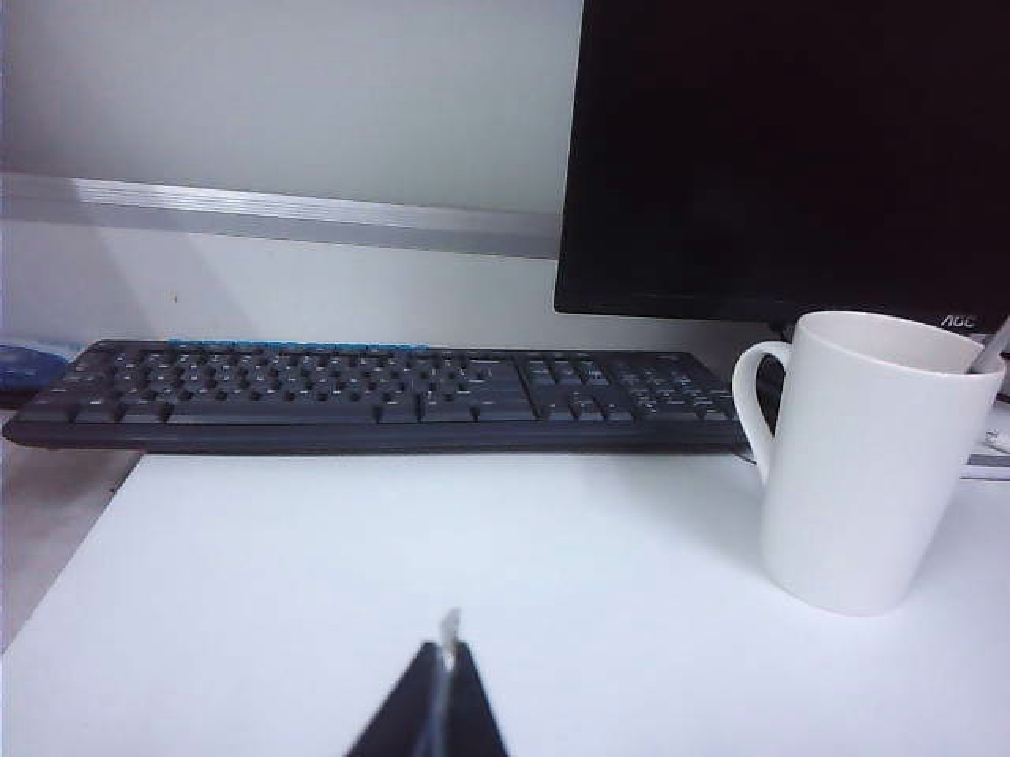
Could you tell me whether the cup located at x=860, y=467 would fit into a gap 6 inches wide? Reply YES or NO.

YES

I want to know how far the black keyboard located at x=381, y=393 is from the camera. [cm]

Its depth is about 44 centimeters.

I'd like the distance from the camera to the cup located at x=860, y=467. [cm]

Its depth is about 30 centimeters.

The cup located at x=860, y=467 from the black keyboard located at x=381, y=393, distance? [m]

Looks like 0.27 meters.

